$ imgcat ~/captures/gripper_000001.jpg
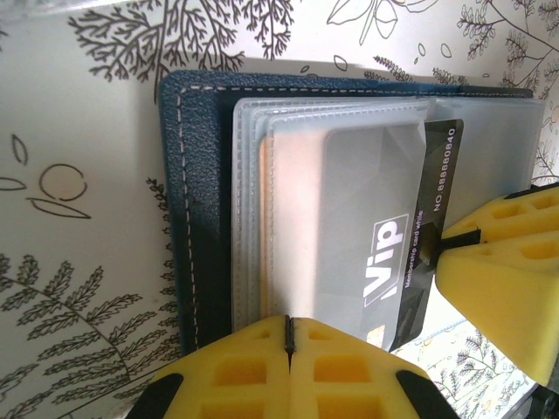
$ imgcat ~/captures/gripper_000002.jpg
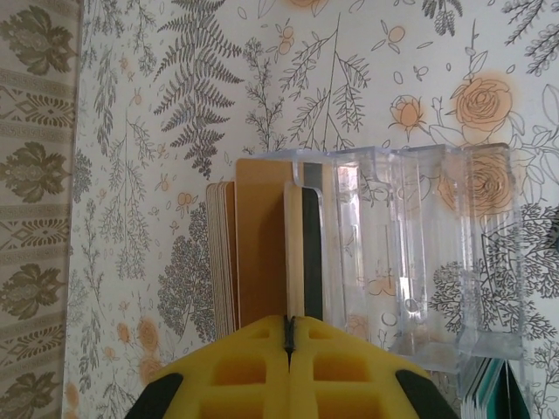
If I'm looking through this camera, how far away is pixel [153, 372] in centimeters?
about 32.8 cm
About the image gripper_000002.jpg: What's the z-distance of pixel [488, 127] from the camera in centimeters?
about 18.0 cm
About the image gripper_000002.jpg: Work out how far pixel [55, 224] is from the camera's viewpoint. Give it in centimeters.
about 41.0 cm
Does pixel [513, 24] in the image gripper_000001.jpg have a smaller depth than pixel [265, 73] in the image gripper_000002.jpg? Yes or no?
yes
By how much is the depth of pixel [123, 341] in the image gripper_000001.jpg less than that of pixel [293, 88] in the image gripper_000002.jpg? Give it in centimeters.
15.9 cm
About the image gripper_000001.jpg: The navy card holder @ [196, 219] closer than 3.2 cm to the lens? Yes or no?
no
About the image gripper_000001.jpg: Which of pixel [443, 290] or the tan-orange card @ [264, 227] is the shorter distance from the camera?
the tan-orange card @ [264, 227]
